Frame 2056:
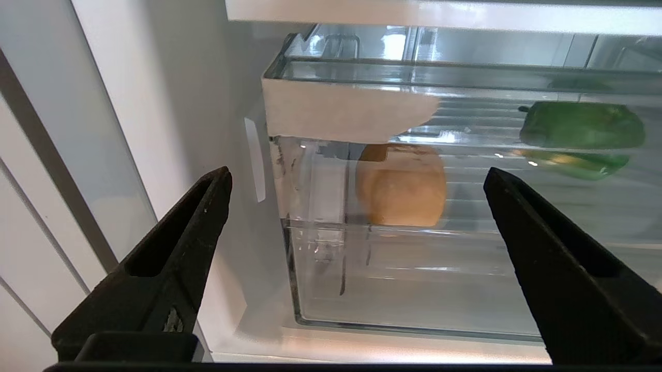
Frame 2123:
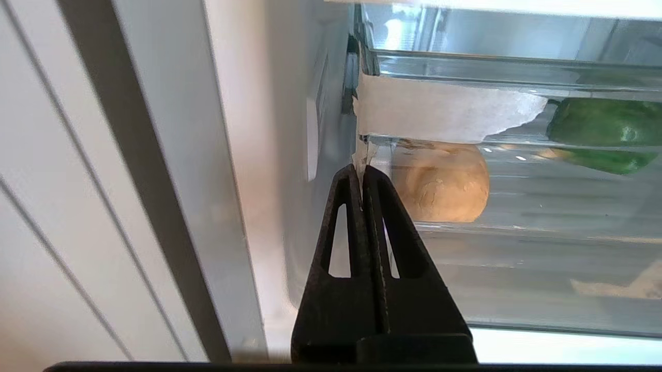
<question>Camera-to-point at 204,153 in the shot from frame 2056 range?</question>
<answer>16.8 centimetres</answer>
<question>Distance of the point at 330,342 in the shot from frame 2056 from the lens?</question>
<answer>22.9 centimetres</answer>
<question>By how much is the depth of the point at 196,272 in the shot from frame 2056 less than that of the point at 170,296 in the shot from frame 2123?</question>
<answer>19.3 centimetres</answer>
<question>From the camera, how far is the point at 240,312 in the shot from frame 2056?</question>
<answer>23.8 centimetres</answer>
